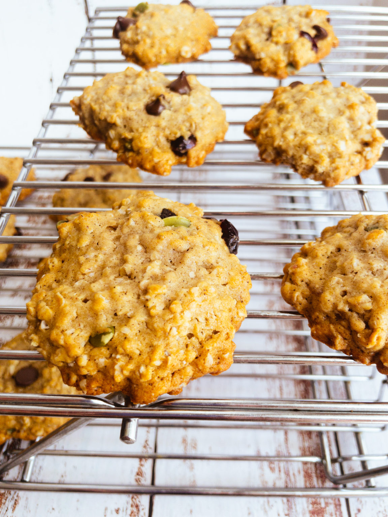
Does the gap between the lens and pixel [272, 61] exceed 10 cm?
yes
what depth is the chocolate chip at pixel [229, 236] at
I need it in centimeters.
17.2 cm
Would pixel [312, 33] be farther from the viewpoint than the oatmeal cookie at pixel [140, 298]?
yes
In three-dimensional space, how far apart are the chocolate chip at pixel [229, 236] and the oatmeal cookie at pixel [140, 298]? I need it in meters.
0.040 m
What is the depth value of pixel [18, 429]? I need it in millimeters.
190 mm
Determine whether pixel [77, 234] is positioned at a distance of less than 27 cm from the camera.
yes
